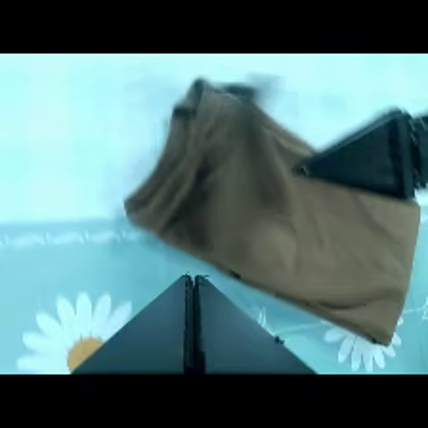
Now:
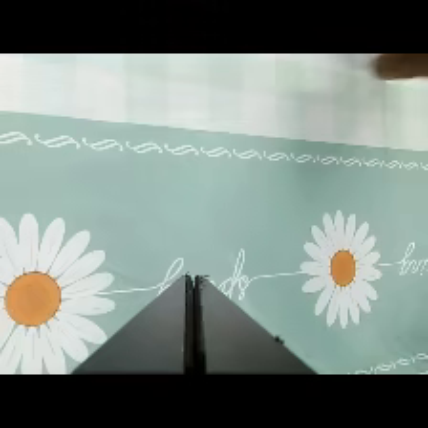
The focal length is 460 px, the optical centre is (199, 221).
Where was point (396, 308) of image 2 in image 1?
[423, 352]
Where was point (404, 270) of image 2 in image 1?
[427, 315]
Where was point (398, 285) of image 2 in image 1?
[423, 330]
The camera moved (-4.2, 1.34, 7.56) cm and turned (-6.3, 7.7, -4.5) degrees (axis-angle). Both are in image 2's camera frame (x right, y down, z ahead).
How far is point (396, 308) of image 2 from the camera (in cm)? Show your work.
Match in image 1: (423, 352)
Lens distortion: small
With the camera's turn undone = (423, 352) rotated by (6.3, -7.7, 4.5) degrees = (338, 307)
Shift in x = 338 − 396 = -58 px
Pixels from centre = 338 − 199 = 139 px
Depth = (focal length × move right − pixels from centre × move ahead) / shift = (460 × (-4.2) − 139 × 7.56) / (-58) = (-1932 − 1050.84) / (-58) = -2982.84 / (-58) = 51.4 cm
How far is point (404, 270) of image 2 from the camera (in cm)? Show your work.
Match in image 1: (427, 315)
Lens distortion: small
With the camera's turn undone = (427, 315) rotated by (6.3, -7.7, 4.5) degrees = (346, 274)
Shift in x = 346 − 404 = -58 px
Pixels from centre = 346 − 199 = 147 px
Depth = (focal length × move right − pixels from centre × move ahead) / shift = (460 × (-4.2) − 147 × 7.56) / (-58) = (-1932 − 1111.32) / (-58) = -3043.32 / (-58) = 52.5 cm
